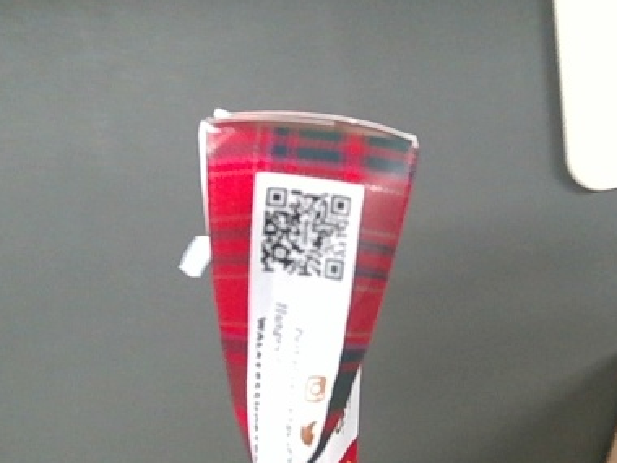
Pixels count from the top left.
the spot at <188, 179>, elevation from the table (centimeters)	0
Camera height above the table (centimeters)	57
